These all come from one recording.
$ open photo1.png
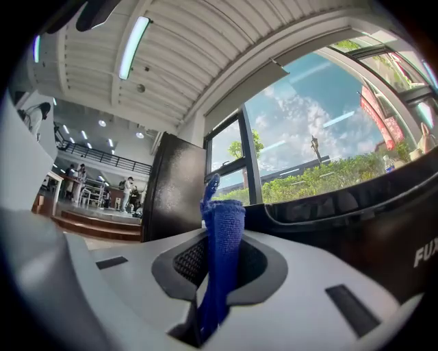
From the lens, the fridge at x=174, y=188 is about 67.1cm away.
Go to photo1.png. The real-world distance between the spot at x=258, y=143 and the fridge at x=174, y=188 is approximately 99.8cm.
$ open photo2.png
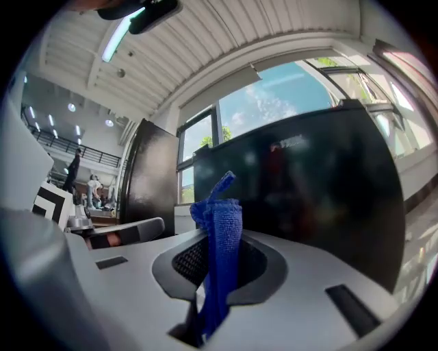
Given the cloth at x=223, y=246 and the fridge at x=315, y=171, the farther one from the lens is the fridge.
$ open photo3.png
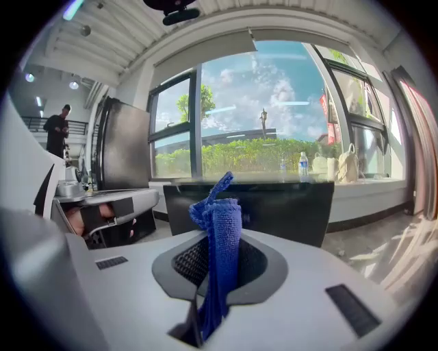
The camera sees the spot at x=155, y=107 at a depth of 132.9cm.
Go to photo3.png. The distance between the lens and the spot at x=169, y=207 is 26.1cm.
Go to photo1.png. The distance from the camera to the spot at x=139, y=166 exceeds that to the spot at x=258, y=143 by 522.4cm.
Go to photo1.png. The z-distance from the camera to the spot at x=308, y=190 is 67.7cm.
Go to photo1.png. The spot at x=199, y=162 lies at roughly 86.8cm from the camera.
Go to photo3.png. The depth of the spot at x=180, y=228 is 25.5cm.
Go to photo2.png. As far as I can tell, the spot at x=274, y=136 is 14.7cm from the camera.
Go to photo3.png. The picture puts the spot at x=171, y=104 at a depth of 122.7cm.
